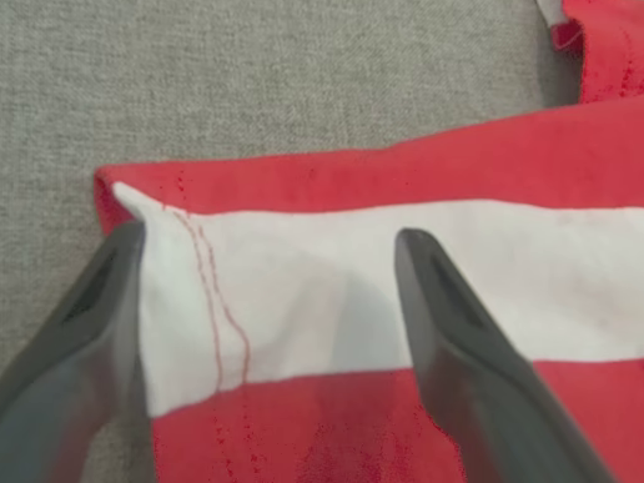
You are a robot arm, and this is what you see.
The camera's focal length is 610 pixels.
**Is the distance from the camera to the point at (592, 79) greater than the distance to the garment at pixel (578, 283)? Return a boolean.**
True

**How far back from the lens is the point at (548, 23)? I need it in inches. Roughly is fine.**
8 in.

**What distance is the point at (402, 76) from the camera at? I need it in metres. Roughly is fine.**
0.16 m.

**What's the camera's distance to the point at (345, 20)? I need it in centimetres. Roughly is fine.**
16 cm.

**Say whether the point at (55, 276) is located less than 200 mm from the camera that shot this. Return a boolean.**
True

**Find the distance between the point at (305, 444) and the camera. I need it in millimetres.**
112 mm.

